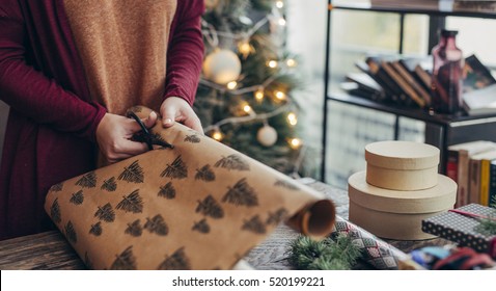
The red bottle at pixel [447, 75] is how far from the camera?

I'd estimate 3.251 meters.

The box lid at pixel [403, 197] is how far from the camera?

I'd estimate 2.195 meters.

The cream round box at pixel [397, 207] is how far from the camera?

I'd estimate 2.203 meters.

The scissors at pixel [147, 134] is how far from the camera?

I'd estimate 2.194 meters.

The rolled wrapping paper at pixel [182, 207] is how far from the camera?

I'd estimate 1.948 meters.

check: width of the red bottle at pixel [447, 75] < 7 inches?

yep

